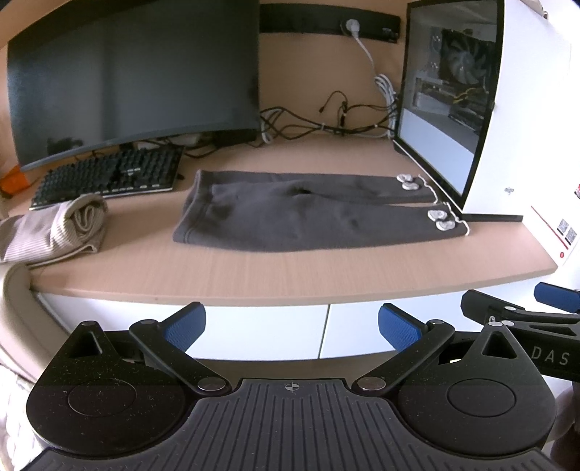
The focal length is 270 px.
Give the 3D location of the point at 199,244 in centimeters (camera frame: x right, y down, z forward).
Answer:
(-12.7, 0.4, 36.4)

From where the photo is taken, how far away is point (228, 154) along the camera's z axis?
0.612m

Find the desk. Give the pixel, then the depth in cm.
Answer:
(326,275), 33.5 cm

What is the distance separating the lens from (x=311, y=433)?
4.5cm

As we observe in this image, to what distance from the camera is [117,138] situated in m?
0.488

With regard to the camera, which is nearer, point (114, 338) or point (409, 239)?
point (114, 338)

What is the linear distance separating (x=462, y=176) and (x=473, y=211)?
6.5cm

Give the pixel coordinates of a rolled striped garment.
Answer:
[54,228]

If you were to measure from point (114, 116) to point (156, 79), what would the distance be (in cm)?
13.0

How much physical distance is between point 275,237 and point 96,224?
29.9cm

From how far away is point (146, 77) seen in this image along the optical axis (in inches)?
16.65

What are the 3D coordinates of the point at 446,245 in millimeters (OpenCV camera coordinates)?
(243, 7, 374)

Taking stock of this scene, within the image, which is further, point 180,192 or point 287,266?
point 180,192

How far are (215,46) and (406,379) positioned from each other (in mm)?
560

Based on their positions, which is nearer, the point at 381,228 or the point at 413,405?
the point at 413,405

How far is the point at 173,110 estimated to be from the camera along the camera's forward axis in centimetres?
47.2

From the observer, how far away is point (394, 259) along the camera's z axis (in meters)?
0.354

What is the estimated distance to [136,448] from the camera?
0.035 metres

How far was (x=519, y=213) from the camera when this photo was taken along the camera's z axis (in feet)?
1.362
